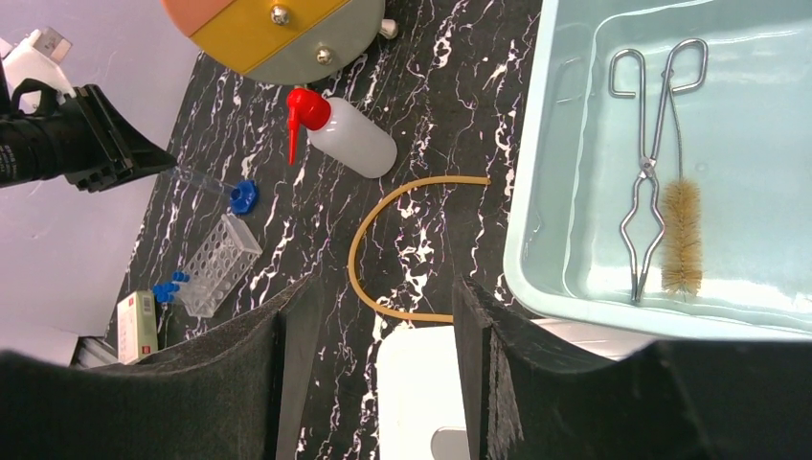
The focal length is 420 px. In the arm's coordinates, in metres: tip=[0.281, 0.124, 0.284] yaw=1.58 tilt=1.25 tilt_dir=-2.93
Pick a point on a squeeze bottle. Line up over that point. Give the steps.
Squeeze bottle: pixel (345, 134)
Going straight down, the gripper lands at: (550, 333)
Error right in the image ≈ -0.162 m
Error up in the image ≈ 0.204 m
Image right, in the arm's axes = (cos(yaw), sin(yaw)) = (cos(1.58), sin(1.58)) = (-0.009, 1.000)
Image up, in the arm's axes = (-sin(yaw), cos(yaw)) = (-1.000, -0.009)
Move = error right × image right + error up × image up = -0.162 × (-0.009, 1.000) + 0.204 × (-1.000, -0.009) = (-0.203, -0.164) m
Target = tip + move = (0.281, 0.124) + (-0.203, -0.164) = (0.078, -0.040) m
Length of the move = √((-0.203)² + (-0.164)²) = 0.261 m
Lined up to begin with (within 0.02 m)? 0.261 ≥ 0.02, so no
